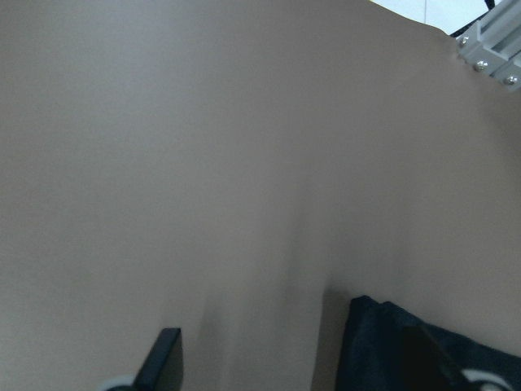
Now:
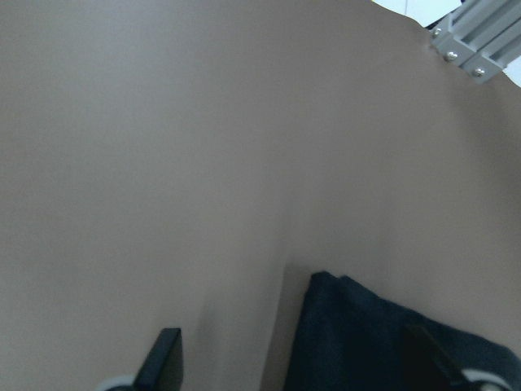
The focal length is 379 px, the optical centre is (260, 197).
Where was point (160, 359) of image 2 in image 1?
on the gripper
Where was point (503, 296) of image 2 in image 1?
out of view
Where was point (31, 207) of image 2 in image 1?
[46, 232]
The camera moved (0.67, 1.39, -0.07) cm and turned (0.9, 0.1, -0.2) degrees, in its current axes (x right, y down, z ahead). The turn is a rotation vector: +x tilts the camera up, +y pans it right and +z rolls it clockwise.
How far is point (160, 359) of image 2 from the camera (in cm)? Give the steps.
Match in image 1: it moves with the camera, so can't triangulate
Depth ≈ 11.5 cm
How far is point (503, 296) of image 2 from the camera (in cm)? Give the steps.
Match in image 1: out of view, so can't triangulate
Depth ≈ 24.8 cm
